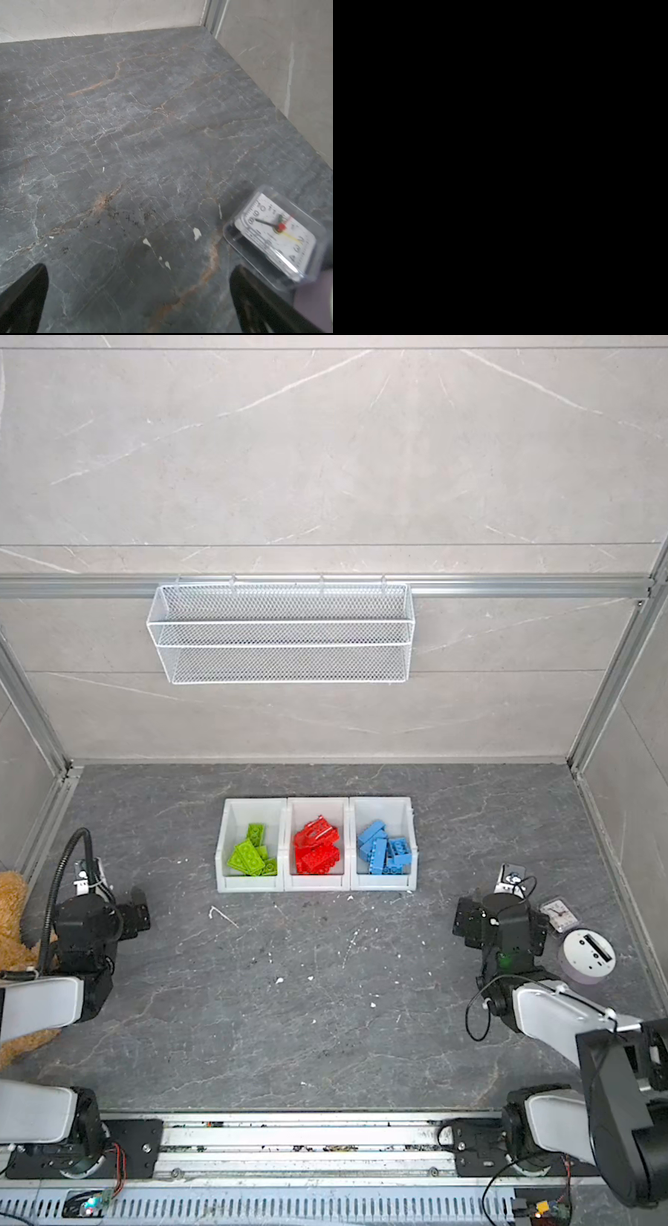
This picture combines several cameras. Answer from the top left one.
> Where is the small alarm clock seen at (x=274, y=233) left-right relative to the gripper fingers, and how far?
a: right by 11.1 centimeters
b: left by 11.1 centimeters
a
